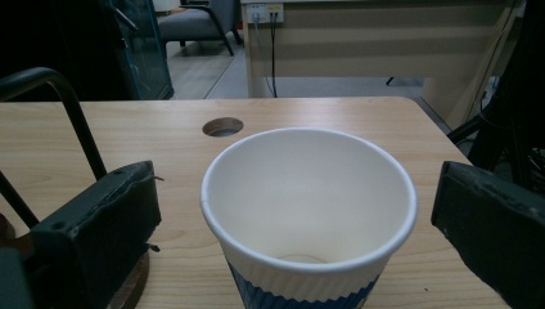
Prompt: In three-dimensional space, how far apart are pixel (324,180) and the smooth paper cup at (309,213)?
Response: 2.3 cm

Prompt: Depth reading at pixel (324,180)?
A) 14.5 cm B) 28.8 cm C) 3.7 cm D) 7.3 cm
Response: A) 14.5 cm

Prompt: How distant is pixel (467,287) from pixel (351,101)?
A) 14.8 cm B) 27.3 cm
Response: B) 27.3 cm

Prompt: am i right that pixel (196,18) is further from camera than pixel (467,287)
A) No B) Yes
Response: B) Yes

